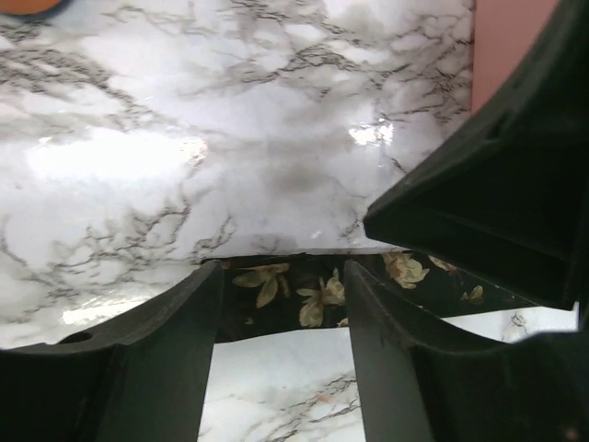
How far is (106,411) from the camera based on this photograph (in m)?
0.062

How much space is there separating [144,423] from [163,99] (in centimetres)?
16.7

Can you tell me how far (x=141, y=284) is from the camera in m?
0.204

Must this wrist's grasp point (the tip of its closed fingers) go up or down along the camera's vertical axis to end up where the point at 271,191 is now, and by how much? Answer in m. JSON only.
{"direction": "up", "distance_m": 0.039}

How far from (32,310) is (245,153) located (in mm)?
144

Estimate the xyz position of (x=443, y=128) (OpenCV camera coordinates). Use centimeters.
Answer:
(9.5, -6.3, 23.4)

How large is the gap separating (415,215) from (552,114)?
0.200 feet

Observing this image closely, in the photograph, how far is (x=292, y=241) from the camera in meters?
0.221

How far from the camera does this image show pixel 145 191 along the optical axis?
199 mm

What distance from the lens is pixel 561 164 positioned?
0.095m

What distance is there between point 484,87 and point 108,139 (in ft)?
0.734

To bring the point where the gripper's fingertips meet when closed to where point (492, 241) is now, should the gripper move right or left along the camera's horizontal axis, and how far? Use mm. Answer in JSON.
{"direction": "right", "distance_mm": 76}

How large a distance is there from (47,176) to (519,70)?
0.700ft

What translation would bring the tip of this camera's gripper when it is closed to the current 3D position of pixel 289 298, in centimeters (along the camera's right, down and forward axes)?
(0.2, 2.4, 6.3)

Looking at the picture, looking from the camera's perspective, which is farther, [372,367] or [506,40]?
[506,40]

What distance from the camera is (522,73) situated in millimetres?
99

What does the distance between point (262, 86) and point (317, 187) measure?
0.218 feet

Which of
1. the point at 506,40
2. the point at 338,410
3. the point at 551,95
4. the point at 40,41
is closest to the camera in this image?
the point at 551,95

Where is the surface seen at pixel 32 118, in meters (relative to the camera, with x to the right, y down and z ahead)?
(-0.135, -0.055, 0.182)

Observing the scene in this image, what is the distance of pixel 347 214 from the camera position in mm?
227

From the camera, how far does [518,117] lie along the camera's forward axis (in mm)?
86

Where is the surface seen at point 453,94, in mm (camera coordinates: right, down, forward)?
(102, -85, 232)

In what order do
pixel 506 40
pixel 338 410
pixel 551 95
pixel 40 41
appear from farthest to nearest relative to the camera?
pixel 338 410 → pixel 506 40 → pixel 40 41 → pixel 551 95

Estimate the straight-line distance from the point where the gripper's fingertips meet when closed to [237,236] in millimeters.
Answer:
71

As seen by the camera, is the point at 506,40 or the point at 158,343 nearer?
the point at 158,343

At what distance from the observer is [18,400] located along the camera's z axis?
1.82 inches

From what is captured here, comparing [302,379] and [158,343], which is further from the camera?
[302,379]
